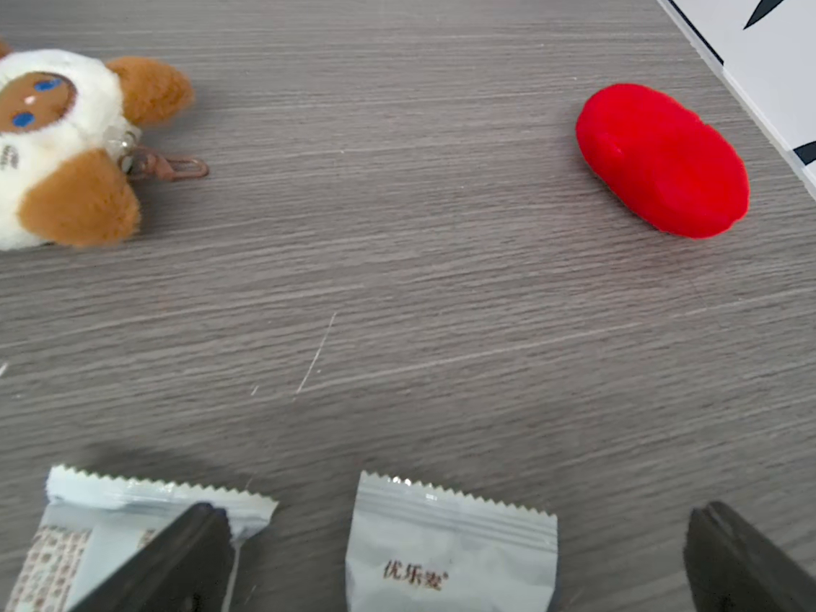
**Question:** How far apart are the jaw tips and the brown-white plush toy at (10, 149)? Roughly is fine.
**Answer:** 168 mm

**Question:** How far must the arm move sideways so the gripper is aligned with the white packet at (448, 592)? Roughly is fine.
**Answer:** left: 7 mm

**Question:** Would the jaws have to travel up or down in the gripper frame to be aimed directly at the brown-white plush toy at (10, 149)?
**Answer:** up

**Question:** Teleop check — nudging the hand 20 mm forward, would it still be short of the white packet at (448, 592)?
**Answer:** no

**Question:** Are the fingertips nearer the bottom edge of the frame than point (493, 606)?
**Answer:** no

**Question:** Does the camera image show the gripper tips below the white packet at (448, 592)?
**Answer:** no

